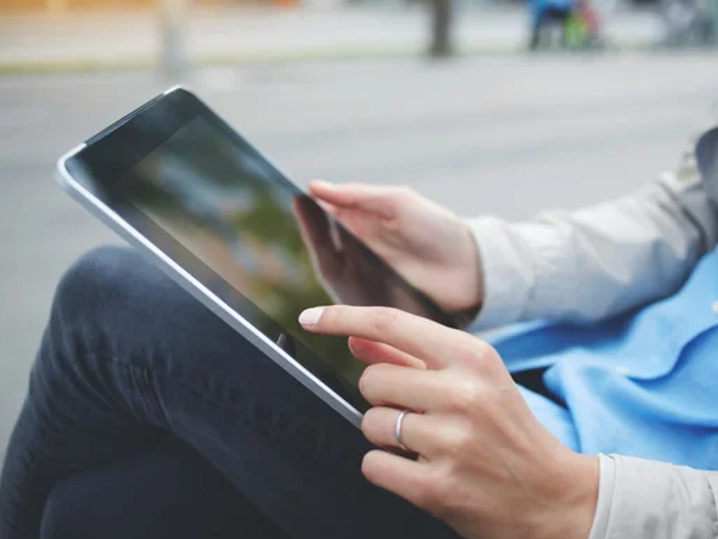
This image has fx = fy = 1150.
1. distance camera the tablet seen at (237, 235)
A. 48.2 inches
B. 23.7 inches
B.
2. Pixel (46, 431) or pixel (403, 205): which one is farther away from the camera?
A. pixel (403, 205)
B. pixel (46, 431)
A.
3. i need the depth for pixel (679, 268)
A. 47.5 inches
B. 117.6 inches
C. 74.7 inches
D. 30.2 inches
D.
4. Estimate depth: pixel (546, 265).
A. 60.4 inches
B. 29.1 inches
B.
